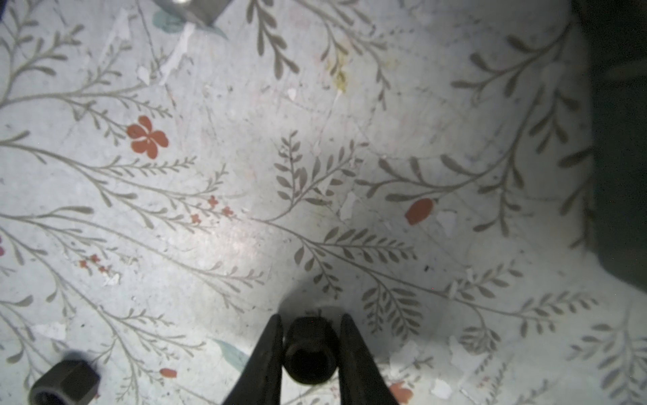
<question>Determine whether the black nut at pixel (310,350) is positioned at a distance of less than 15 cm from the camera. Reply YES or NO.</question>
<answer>YES</answer>
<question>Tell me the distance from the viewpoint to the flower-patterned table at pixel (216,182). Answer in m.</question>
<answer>0.085 m</answer>
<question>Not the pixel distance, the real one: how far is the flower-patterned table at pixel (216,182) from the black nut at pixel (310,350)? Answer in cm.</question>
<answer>6.9 cm</answer>
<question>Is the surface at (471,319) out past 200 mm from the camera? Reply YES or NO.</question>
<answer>NO</answer>
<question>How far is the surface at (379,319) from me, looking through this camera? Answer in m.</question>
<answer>0.094 m</answer>
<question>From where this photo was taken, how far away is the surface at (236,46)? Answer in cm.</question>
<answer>7.4 cm</answer>
